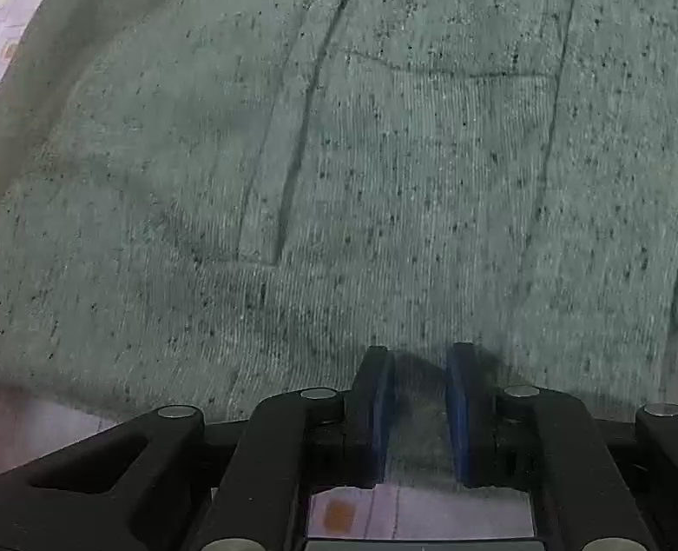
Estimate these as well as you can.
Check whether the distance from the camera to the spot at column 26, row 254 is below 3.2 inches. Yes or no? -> no
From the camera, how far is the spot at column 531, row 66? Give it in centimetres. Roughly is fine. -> about 16 centimetres
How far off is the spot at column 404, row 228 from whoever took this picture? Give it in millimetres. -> about 158 millimetres
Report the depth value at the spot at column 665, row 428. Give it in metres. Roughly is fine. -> about 0.08 metres
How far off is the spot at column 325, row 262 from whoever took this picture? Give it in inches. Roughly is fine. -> about 6 inches
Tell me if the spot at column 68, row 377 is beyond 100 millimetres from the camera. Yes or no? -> yes
